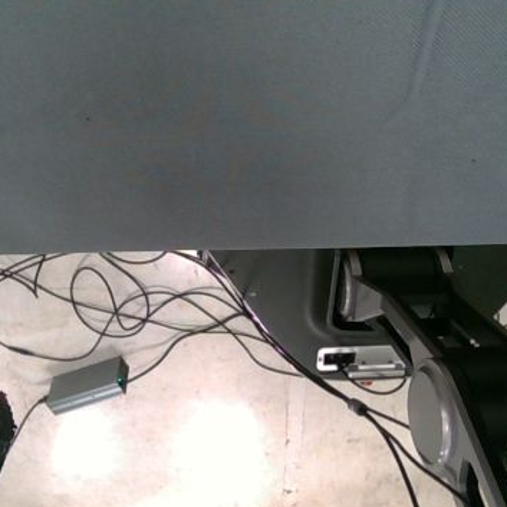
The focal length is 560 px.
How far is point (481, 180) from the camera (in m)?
0.236
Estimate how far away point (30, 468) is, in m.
1.736
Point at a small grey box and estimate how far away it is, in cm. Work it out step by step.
Position in the image: (99, 381)
Edges: (48, 398), (128, 372)
Span in the image = √((128 − 48)² + (398 − 372)²) = 84 px
Real span ≈ 22.0 cm
Depth = focal length × real span / span in the image = 560 × 22.0 / 84 = 146.7 cm
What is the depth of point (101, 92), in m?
0.209
